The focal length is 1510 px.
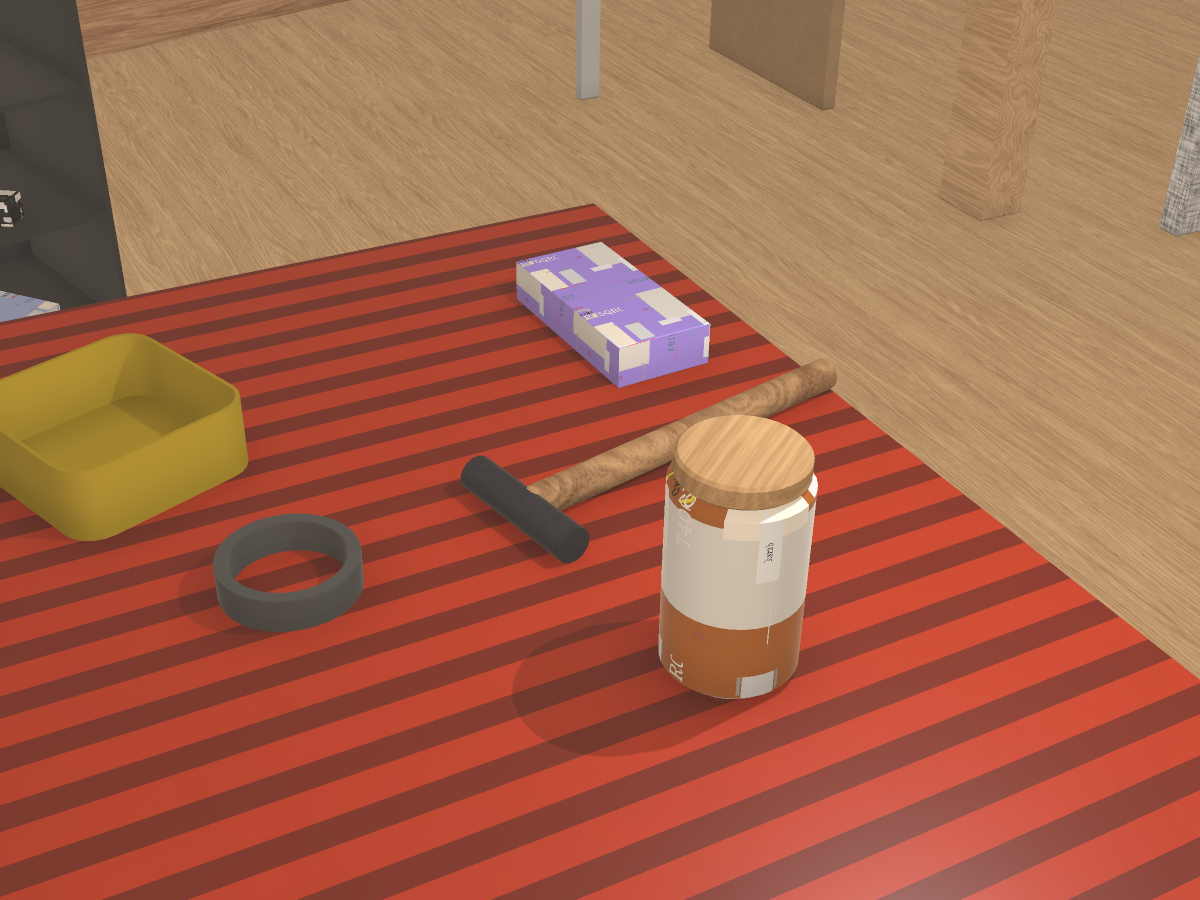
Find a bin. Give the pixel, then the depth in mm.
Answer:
(112, 420), 1133 mm

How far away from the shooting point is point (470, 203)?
11.804 ft

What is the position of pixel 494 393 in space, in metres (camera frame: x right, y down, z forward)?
(-0.082, -0.044, 1.180)

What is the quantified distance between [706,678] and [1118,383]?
2.27 m

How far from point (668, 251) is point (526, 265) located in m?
2.13

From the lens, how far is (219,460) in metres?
1.06

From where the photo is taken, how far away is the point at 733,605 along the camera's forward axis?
2.769ft

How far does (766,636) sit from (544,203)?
284.0cm

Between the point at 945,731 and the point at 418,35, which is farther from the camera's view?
the point at 418,35

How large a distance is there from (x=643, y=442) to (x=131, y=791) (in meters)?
0.43

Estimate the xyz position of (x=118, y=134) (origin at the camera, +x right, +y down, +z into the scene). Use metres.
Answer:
(-1.253, -0.821, 3.934)

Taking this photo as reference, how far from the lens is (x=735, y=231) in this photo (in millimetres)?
3487

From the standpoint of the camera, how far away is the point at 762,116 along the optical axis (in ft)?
13.50

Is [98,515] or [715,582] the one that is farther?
[98,515]

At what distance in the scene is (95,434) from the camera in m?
1.12

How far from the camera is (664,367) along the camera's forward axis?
1203 mm

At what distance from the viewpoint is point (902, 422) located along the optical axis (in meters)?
2.79

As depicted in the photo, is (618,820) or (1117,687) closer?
(618,820)
